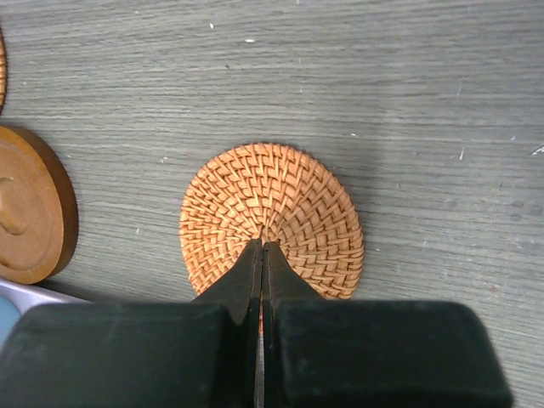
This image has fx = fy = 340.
| Euclidean the surface at column 319, row 139–the surface at column 367, row 86 | 3 cm. |
| depth of the surface at column 440, row 227 | 14 cm. |
| measured distance the surface at column 252, row 66 to the surface at column 491, row 49 | 10 cm. |
| the surface at column 71, row 177 camera distance | 21 cm. |
| real distance the surface at column 440, row 227 to the surface at column 71, row 177 | 21 cm. |
| the surface at column 252, row 66 observed depth | 15 cm. |
| lens-to-surface at column 491, row 49 distance | 12 cm. |
| closer one (the surface at column 124, row 370, the surface at column 367, row 86) | The surface at column 124, row 370. |
